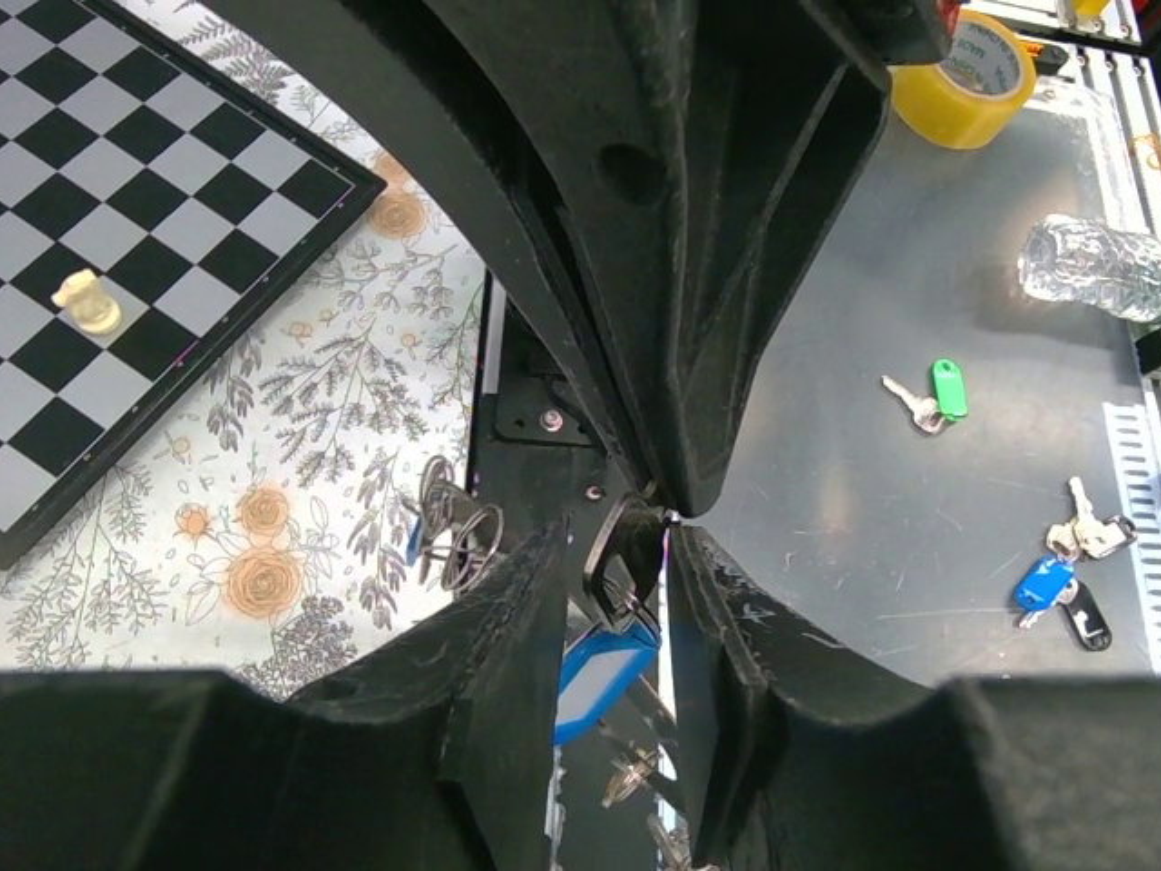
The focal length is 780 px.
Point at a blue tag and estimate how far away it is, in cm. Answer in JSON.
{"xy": [1051, 576], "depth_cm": 52.1}
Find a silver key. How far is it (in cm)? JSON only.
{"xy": [922, 407], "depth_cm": 55.8}
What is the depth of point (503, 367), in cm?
50.6
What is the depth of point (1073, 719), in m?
0.032
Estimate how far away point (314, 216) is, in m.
0.505
